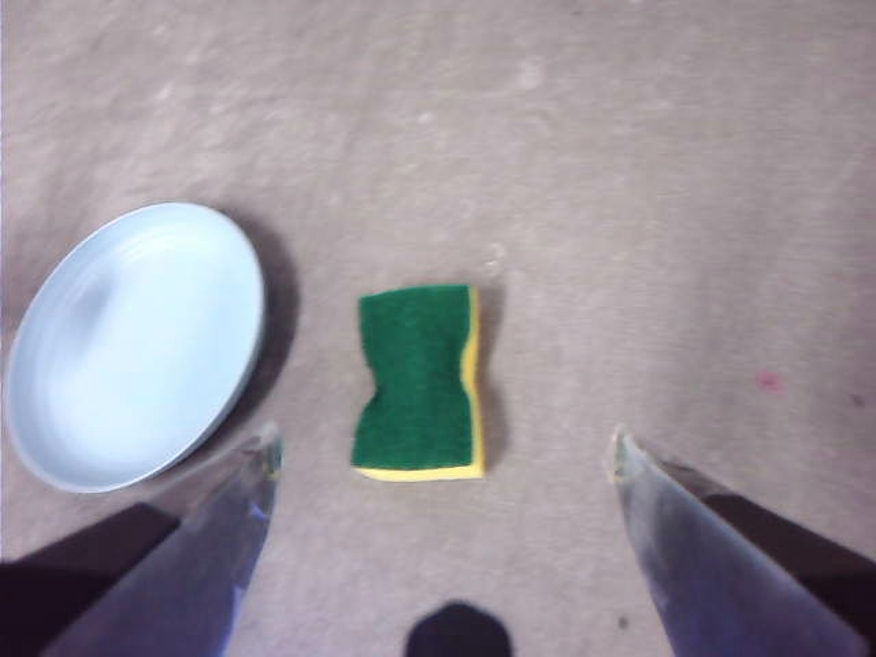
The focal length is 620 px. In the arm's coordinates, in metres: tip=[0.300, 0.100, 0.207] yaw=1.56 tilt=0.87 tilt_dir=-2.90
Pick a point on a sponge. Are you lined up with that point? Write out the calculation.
Sponge: pixel (418, 381)
Spot straight below the gripper: (557, 553)
Gap right in the picture ≈ -0.063 m
Gap up in the picture ≈ 0.082 m
Picture right, in the arm's axes = (cos(yaw), sin(yaw)) = (cos(1.56), sin(1.56)) = (0.011, 1.000)
Picture up, in the arm's axes = (-sin(yaw), cos(yaw)) = (-1.000, 0.011)
Move = gap right × picture right + gap up × picture up = -0.063 × (0.011, 1.000) + 0.082 × (-1.000, 0.011) = (-0.083, -0.062) m
New position = tip + move = (0.300, 0.100) + (-0.083, -0.062) = (0.217, 0.038) m
Distance to move = √((-0.083)² + (-0.062)²) = 0.104 m
Lined up (within 0.02 m)? 0.104 ≥ 0.02, so no
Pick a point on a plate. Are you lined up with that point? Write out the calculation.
Plate: pixel (134, 342)
Spot straight below the gripper: (557, 553)
Gap right in the picture ≈ -0.280 m
Gap up in the picture ≈ 0.142 m
Picture right, in the arm's axes = (cos(yaw), sin(yaw)) = (cos(1.56), sin(1.56)) = (0.011, 1.000)
Picture up, in the arm's axes = (-sin(yaw), cos(yaw)) = (-1.000, 0.011)
Move = gap right × picture right + gap up × picture up = -0.280 × (0.011, 1.000) + 0.142 × (-1.000, 0.011) = (-0.145, -0.278) m
New position = tip + move = (0.300, 0.100) + (-0.145, -0.278) = (0.155, -0.178) m
Distance to move = √((-0.145)² + (-0.278)²) = 0.314 m
Lined up (within 0.02 m)? 0.314 ≥ 0.02, so no
